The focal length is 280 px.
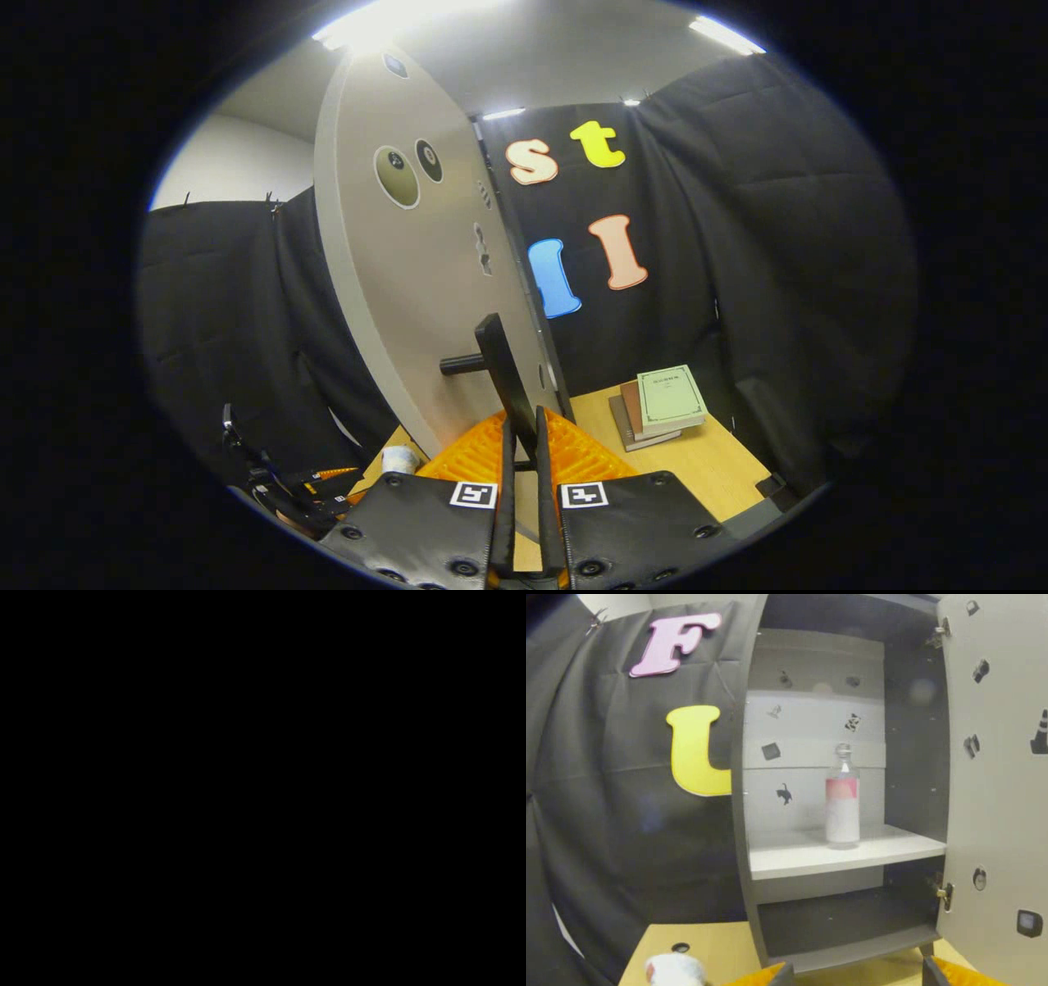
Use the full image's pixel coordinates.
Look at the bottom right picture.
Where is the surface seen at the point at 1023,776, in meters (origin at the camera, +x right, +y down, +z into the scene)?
(0.311, -0.035, 0.270)

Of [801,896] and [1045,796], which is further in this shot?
[801,896]

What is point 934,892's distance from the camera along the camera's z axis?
1.521ft

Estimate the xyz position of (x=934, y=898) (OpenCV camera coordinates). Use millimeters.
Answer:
(293, 248, 460)

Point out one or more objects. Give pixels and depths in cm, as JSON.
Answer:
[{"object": "open cabinet", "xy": [835, 772], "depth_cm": 49.0}]

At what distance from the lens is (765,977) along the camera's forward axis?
119mm

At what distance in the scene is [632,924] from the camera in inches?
30.13

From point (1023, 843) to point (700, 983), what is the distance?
25.70 inches

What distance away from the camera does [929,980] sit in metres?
0.100

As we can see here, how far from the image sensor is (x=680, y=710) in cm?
81.5

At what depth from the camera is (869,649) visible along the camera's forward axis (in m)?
0.705

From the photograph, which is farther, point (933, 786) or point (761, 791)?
point (761, 791)

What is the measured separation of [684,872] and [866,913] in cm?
57.4

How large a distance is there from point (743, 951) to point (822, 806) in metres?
0.504

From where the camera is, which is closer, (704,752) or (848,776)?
(848,776)

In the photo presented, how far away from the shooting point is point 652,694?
807 millimetres

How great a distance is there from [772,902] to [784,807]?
11.01 inches

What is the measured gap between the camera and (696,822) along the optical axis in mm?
817
